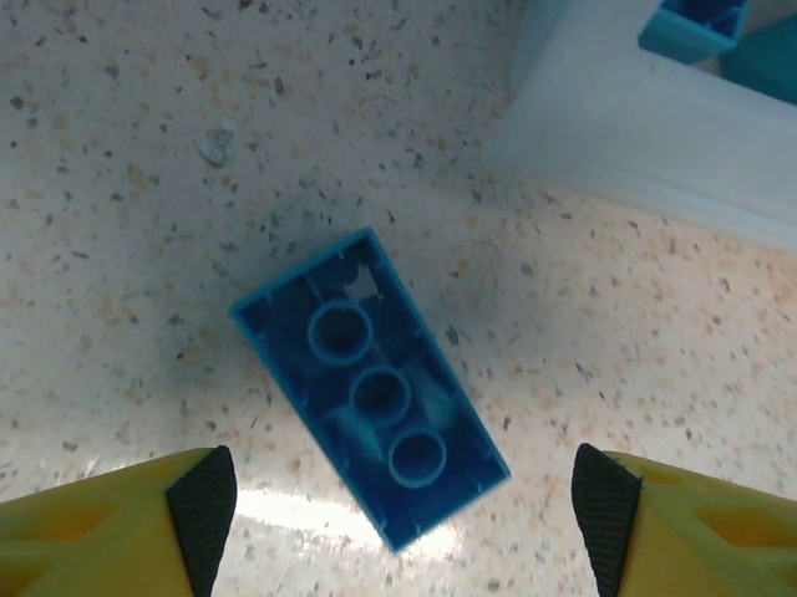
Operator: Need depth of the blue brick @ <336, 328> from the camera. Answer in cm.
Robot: 10.0cm
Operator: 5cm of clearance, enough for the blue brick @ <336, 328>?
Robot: yes
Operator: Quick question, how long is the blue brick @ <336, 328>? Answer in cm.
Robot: 6.3cm
